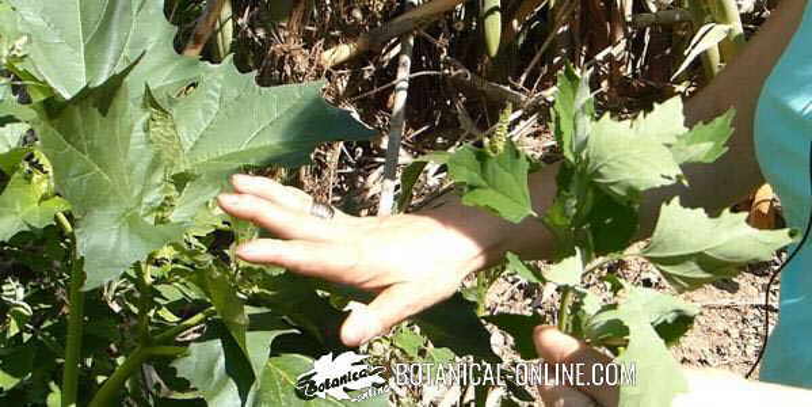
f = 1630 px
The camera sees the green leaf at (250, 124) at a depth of 1247 millimeters.
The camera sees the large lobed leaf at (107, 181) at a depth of 1079 millimeters.
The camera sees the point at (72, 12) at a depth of 1235 millimeters.
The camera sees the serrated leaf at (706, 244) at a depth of 1007 millimeters.
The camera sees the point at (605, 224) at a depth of 1033 millimeters.
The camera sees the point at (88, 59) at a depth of 1229 millimeters.
